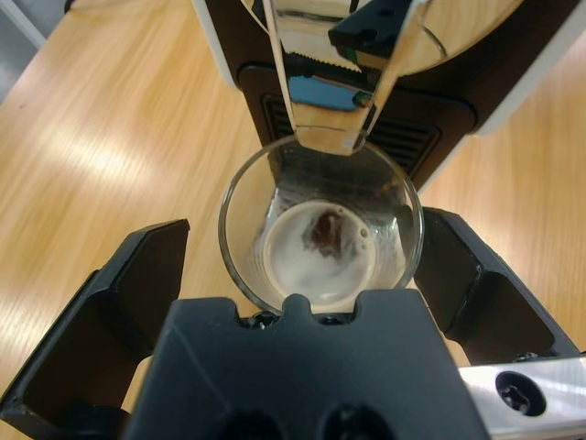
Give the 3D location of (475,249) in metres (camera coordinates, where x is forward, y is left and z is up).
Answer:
(0.079, -0.051, -0.003)

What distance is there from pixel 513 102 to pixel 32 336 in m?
0.312

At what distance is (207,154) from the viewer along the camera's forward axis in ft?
0.766

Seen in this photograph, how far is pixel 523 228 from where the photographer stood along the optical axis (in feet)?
0.644

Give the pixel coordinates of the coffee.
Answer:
(320, 252)

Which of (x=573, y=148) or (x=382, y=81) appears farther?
(x=573, y=148)

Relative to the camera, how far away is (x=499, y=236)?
7.72 inches

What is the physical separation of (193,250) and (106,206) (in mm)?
88

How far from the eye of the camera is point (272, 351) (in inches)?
1.90

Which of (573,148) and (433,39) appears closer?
(433,39)

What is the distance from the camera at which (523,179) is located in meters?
0.207

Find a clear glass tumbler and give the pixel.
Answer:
(320,230)

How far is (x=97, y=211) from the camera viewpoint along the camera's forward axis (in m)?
0.225

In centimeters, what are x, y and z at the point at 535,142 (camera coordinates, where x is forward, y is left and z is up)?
(21.5, -19.0, 7.7)

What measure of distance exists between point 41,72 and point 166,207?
0.230 m

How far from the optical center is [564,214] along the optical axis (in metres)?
0.197

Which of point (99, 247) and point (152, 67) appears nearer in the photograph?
point (99, 247)

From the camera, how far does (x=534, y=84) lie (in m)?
0.073

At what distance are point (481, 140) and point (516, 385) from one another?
0.746ft
